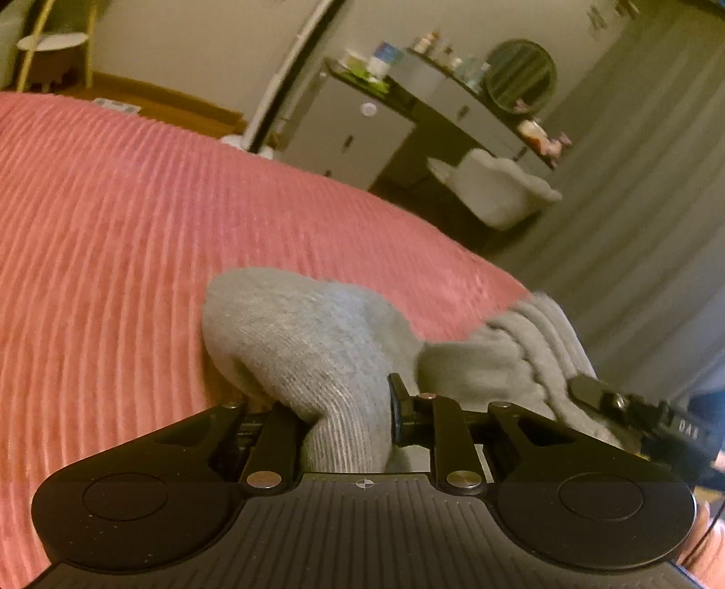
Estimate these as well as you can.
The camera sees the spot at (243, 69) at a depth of 1.150 m.
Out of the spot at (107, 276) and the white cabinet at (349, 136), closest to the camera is the spot at (107, 276).
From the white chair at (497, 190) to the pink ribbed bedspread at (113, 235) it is 1.226 m.
